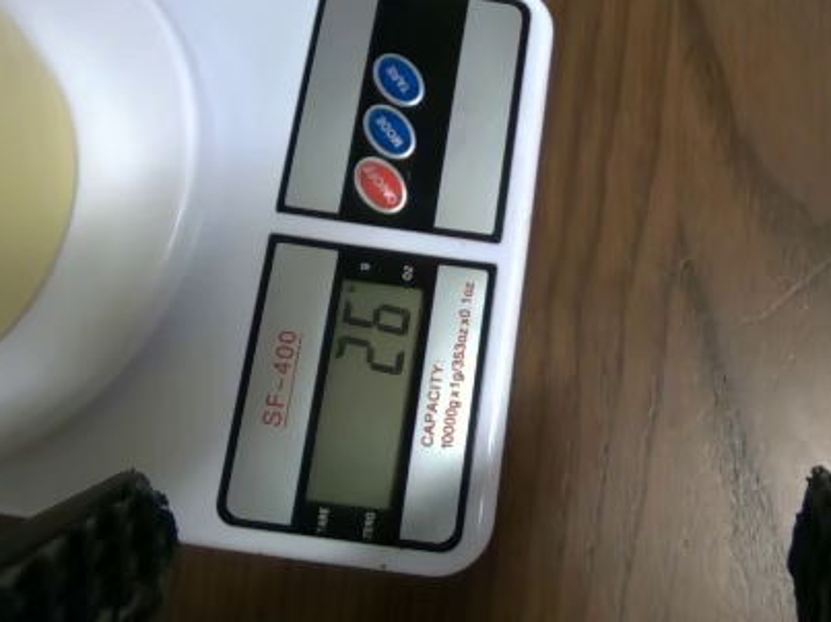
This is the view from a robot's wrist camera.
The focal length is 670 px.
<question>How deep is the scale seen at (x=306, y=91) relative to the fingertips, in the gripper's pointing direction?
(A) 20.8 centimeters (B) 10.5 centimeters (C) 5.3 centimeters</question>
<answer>B</answer>
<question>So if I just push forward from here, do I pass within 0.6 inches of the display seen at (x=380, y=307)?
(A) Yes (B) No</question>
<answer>B</answer>
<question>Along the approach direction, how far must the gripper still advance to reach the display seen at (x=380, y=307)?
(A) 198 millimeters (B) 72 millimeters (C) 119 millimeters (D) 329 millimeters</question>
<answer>B</answer>
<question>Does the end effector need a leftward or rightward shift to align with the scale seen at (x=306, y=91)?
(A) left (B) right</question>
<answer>A</answer>
